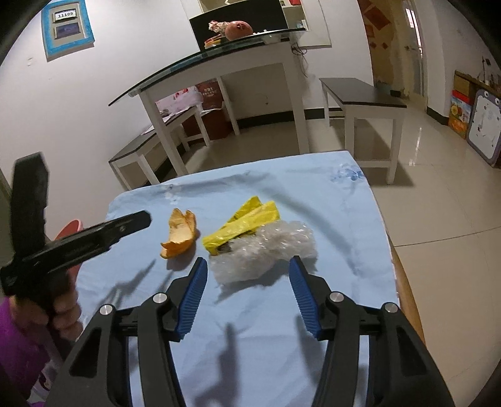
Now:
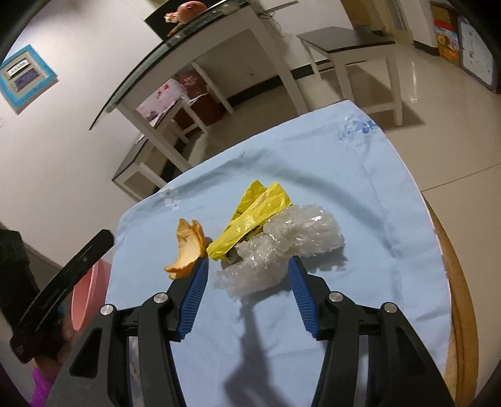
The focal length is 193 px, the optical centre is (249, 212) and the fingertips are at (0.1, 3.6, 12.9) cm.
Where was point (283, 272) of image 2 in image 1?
[265, 268]
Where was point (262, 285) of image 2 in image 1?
[245, 275]
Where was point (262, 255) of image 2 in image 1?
[253, 248]
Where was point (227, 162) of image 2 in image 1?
[232, 176]
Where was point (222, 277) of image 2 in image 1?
[213, 262]
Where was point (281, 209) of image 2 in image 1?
[271, 221]
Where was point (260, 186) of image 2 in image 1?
[257, 201]
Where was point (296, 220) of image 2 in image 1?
[284, 229]
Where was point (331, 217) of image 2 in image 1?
[311, 232]
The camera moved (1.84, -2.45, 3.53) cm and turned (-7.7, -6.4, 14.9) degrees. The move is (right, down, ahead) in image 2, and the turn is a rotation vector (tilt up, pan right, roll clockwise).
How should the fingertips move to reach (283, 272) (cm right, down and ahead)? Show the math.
Same point in image 1: (265, 268)
Lens distortion: small
With the camera's turn undone = (265, 268) rotated by (7.7, 6.4, -14.9) degrees = (297, 233)
Parallax in y = 233 − 272 = -39 px
Pixels from centre = 233 − 212 = 21 px
Depth = (focal length × move down − pixels from centre × move ahead) / parallax = (193 × (-2.45) − 21 × 3.53) / (-39) = (-472.85 − 74.13) / (-39) = -546.98 / (-39) = 14.0 cm
Right of the camera ≈ 2.6 cm
Down from the camera ≈ 4.5 cm
From the fingertips = (right, down, depth) − fingertips = (2.6, 4.5, 14.0) − (0.1, 3.6, 12.9) = (2.5, 0.9, 1.1) cm
Between the fingers? maybe
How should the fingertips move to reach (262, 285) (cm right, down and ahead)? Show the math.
Same point in image 1: (245, 275)
Lens distortion: small
With the camera's turn undone = (245, 275) rotated by (7.7, 6.4, -14.9) degrees = (279, 244)
Parallax in y = 244 − 285 = -41 px
Pixels from centre = 244 − 212 = 32 px
Depth = (focal length × move down − pixels from centre × move ahead) / parallax = (193 × (-2.45) − 32 × 3.53) / (-41) = (-472.85 − 112.96) / (-41) = -585.81 / (-41) = 14.3 cm
Right of the camera ≈ 1.0 cm
Down from the camera ≈ 5.7 cm
From the fingertips = (right, down, depth) − fingertips = (1.0, 5.7, 14.3) − (0.1, 3.6, 12.9) = (0.9, 2.1, 1.4) cm
Between the fingers? no
